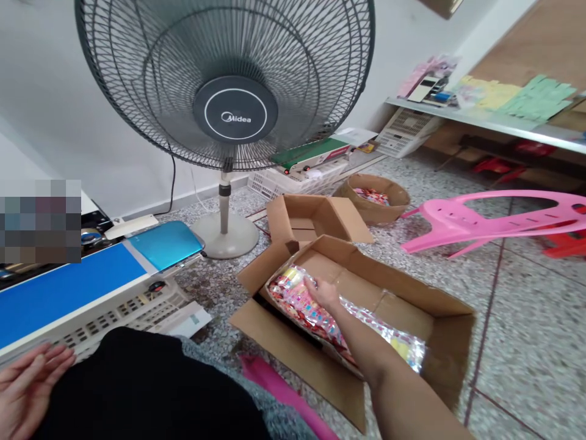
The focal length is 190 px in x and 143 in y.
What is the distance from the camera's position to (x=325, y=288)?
54.5 centimetres

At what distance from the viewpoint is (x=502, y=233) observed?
4.120 ft

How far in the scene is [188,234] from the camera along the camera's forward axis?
0.48 metres

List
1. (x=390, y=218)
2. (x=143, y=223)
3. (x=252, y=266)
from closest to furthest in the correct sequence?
(x=143, y=223), (x=252, y=266), (x=390, y=218)

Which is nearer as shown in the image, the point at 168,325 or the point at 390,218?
the point at 168,325

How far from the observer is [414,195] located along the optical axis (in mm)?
1906

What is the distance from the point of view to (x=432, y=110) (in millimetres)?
1895

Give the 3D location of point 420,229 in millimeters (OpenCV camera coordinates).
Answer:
(861, 87, 1541)

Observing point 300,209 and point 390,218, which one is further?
point 390,218

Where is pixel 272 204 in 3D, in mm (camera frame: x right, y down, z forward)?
(-113, -105, 997)

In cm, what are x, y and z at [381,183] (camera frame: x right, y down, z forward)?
(58.4, -33.5, 145.4)

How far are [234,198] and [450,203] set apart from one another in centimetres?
133.6

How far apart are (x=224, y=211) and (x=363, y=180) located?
101.9cm

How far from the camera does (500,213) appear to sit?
83.55 inches

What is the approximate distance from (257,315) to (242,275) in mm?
141

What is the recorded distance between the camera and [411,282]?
66.0 cm

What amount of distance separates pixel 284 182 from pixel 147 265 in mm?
900

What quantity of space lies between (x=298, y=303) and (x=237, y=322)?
0.17 metres

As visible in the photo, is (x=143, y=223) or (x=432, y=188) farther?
(x=432, y=188)

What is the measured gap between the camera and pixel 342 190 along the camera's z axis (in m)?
1.30

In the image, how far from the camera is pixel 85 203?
0.37 meters

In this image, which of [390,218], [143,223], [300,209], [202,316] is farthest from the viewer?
[390,218]

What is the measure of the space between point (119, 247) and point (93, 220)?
0.10m
